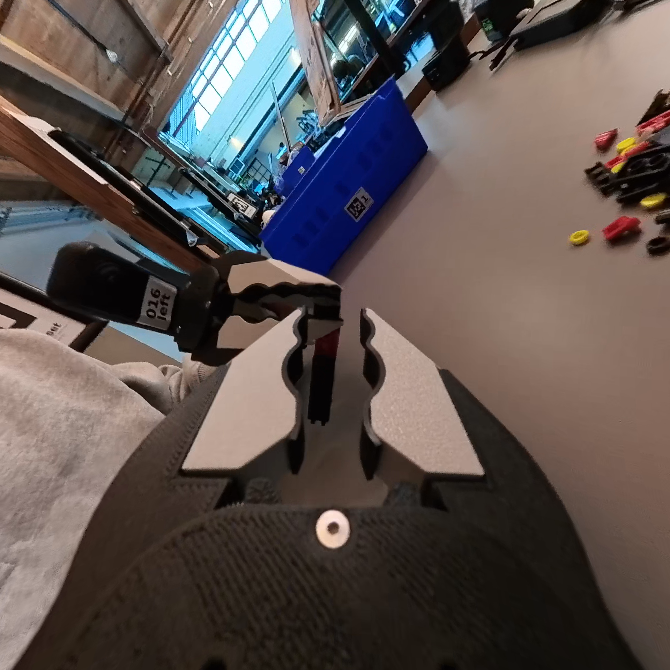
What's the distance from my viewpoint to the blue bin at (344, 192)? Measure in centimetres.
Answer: roughly 40.4 centimetres
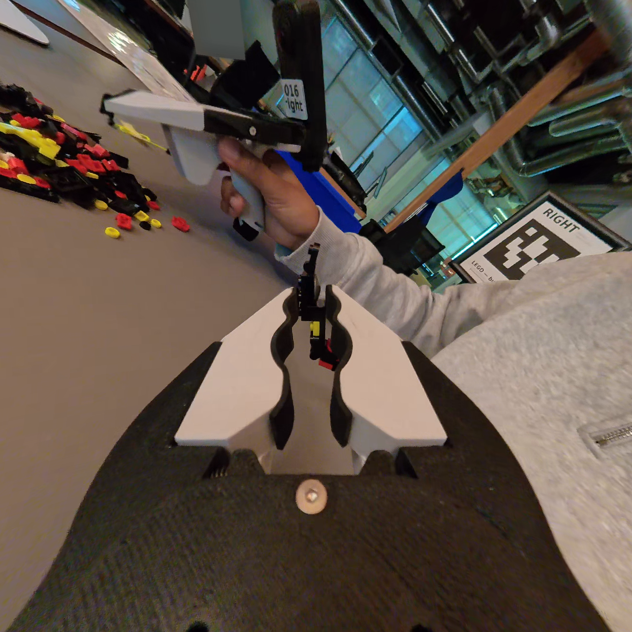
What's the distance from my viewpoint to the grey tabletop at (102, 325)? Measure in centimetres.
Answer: roughly 14.3 centimetres
